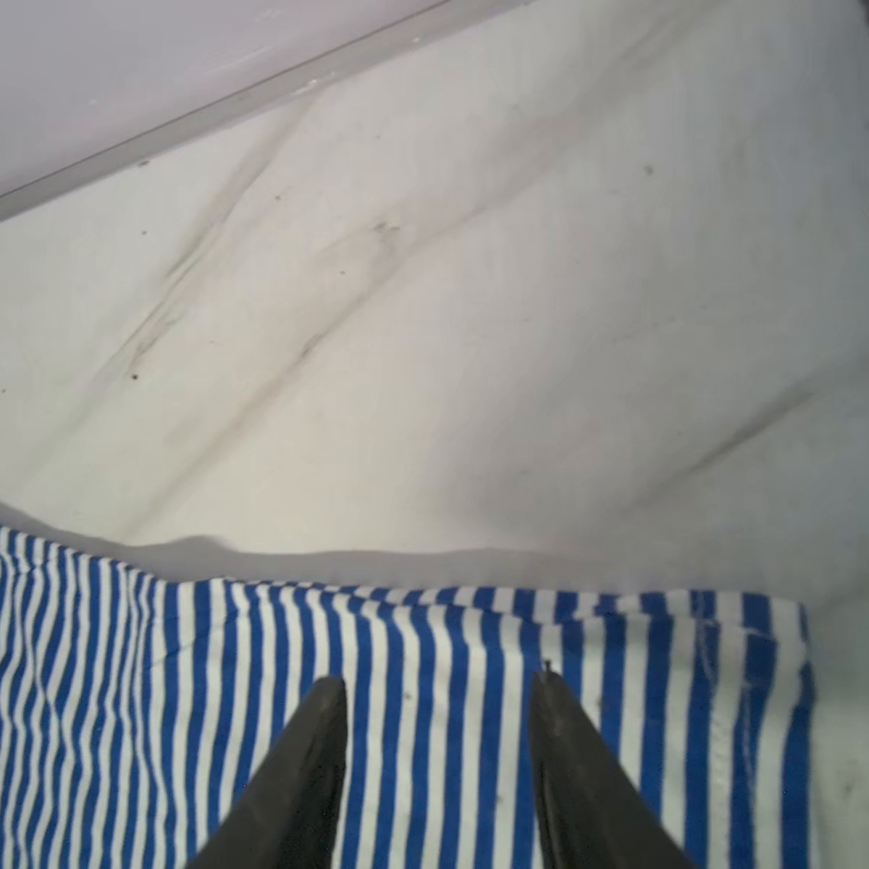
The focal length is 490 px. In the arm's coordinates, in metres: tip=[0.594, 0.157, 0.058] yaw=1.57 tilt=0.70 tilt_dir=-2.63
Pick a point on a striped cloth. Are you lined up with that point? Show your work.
Striped cloth: at (46, 707)
Going straight down, the gripper lands at: (483, 654)
Error right in the picture ≈ -0.173 m
Error up in the picture ≈ -0.039 m
Picture right, in the arm's axes = (cos(yaw), sin(yaw)) = (cos(1.57), sin(1.57)) = (0.001, 1.000)
Picture up, in the arm's axes = (-sin(yaw), cos(yaw)) = (-1.000, 0.001)
Move = error right × picture right + error up × picture up = -0.173 × (0.001, 1.000) + (-0.039) × (-1.000, 0.001) = (0.039, -0.173) m
New position = tip + move = (0.594, 0.157) + (0.039, -0.173) = (0.633, -0.016) m
Length of the move = √(0.039² + (-0.173)²) = 0.177 m
Lined up (within 0.02 m)? 0.177 ≥ 0.02, so no
